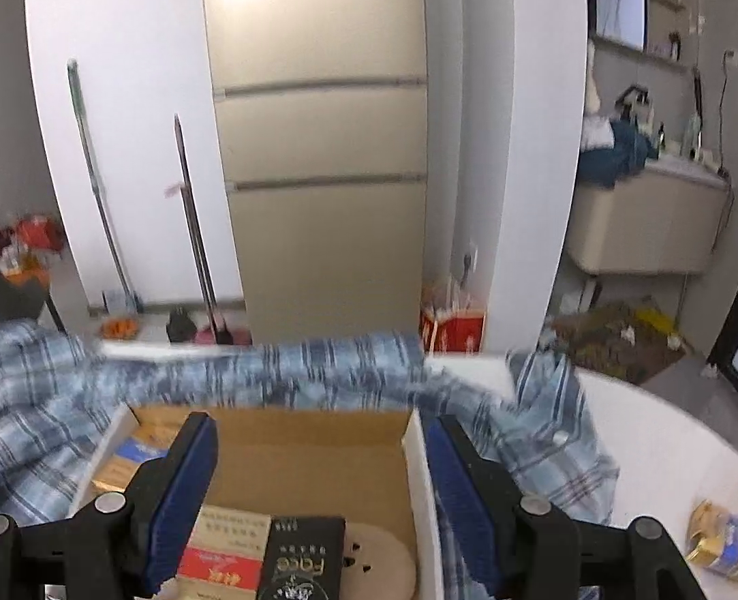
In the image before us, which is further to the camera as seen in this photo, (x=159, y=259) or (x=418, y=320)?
(x=159, y=259)

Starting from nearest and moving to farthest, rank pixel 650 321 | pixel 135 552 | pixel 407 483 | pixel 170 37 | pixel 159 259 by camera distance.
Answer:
pixel 135 552
pixel 407 483
pixel 170 37
pixel 159 259
pixel 650 321

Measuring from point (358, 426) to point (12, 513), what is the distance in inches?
12.44

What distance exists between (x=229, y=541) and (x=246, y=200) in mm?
934

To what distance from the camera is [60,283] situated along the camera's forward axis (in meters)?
1.964

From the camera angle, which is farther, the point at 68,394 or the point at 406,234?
the point at 406,234

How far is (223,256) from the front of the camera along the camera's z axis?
1.644 m

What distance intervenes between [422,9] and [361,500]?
0.987m

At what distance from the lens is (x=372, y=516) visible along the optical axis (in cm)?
27.3

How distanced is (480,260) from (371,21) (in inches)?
34.20

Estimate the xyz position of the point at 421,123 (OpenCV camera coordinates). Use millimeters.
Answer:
(137, -431, 963)

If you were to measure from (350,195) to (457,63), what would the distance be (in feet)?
2.529

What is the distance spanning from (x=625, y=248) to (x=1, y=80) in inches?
152.04

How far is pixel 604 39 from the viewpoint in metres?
1.224

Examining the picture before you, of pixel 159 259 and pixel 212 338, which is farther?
pixel 159 259

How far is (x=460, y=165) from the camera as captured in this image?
5.003 ft

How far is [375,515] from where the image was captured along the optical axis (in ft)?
0.898

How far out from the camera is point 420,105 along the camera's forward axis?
936 mm

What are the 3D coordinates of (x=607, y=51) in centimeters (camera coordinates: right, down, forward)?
(99.6, -99.2, 126.9)

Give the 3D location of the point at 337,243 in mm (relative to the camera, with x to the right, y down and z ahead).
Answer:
(-83, -151, 1115)

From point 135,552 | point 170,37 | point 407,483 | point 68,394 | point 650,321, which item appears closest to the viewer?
point 135,552

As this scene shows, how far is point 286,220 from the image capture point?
1.070 m

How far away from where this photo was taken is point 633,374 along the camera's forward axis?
4.756 ft
